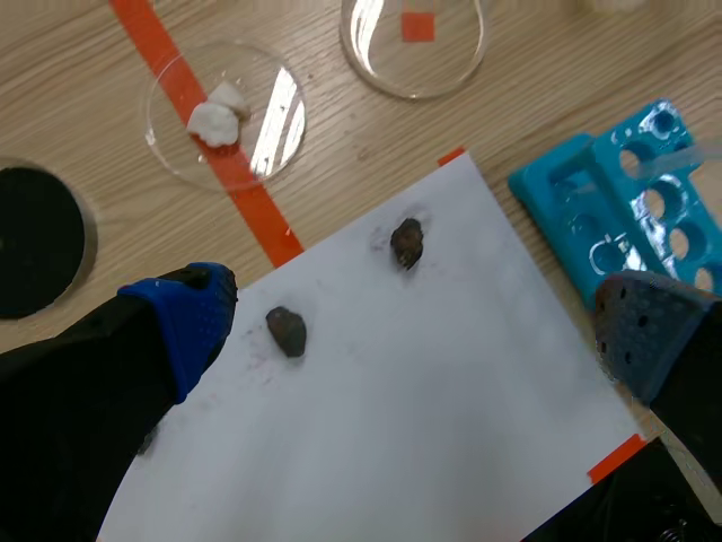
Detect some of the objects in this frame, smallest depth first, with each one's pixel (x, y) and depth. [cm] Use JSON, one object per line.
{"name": "dark brown rock", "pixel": [288, 329], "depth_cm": 23.7}
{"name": "black round disc", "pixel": [43, 230], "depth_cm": 24.2}
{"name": "white cotton piece", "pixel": [214, 123], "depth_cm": 24.6}
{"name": "dark brown rock", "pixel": [406, 242], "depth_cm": 24.6}
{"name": "white cotton piece", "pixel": [226, 94], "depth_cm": 24.8}
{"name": "white paper sheet", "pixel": [414, 375], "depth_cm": 25.9}
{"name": "clear glass petri dish", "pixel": [274, 132], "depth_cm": 26.2}
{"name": "blue test tube rack", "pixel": [600, 220], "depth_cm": 26.3}
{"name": "clear glass petri dish", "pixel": [407, 49], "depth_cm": 27.4}

